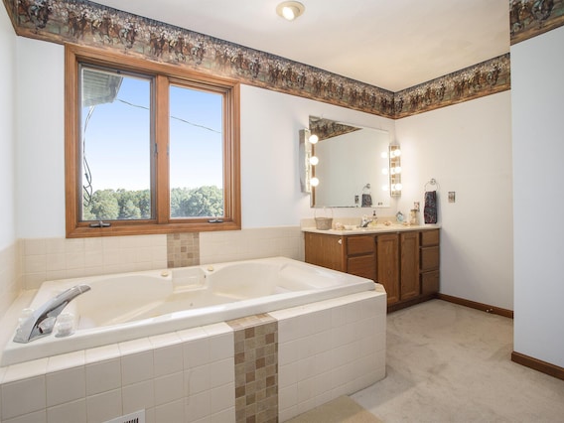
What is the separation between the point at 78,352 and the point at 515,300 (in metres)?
2.65

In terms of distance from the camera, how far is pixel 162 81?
7.98ft

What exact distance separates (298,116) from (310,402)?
2538mm

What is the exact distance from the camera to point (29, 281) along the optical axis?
1938mm

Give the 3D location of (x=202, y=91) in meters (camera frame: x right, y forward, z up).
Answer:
(-0.74, 2.71, 1.10)

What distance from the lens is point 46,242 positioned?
199cm

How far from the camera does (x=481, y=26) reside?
251cm

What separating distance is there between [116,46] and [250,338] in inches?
91.0

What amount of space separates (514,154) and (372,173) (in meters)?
1.75

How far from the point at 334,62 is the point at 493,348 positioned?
2956 mm

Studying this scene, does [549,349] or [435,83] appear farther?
[435,83]

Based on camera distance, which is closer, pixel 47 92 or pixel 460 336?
pixel 47 92

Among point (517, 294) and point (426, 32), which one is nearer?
point (517, 294)

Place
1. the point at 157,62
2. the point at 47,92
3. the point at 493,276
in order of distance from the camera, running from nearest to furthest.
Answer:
the point at 47,92
the point at 157,62
the point at 493,276

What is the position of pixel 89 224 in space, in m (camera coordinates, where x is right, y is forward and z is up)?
(-1.42, 2.16, -0.10)

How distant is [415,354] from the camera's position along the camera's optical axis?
89.1 inches

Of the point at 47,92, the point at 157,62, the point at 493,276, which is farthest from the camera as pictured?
the point at 493,276

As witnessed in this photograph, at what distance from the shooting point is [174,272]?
7.45 ft

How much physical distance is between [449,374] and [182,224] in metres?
2.24

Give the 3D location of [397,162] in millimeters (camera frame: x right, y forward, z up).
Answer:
(1536, 3979, 655)

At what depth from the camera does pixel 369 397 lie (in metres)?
1.75

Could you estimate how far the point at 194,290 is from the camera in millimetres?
2281

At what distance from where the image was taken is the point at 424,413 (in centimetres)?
163
